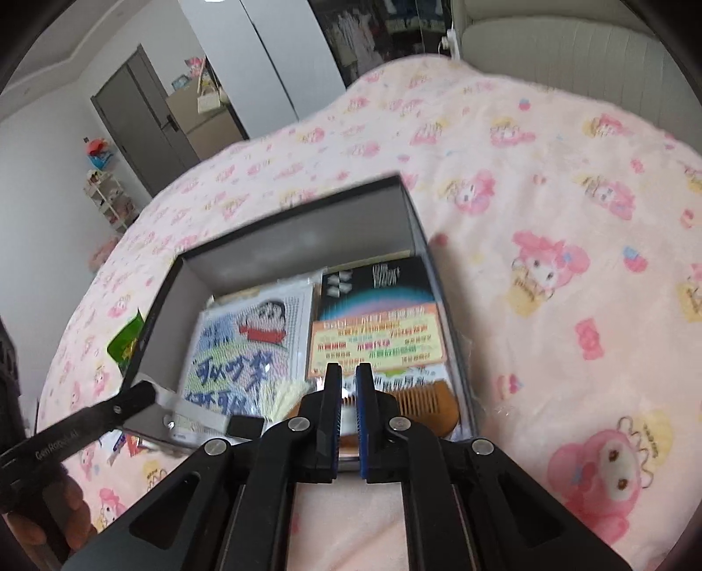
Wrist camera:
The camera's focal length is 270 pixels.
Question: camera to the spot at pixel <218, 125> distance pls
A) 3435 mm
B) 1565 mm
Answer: B

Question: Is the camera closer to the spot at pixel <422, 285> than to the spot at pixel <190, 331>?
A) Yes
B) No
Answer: A

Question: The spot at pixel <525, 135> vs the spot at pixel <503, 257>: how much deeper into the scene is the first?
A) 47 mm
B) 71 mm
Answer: B

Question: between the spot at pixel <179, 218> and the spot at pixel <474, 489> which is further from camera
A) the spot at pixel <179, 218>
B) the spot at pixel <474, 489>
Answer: A

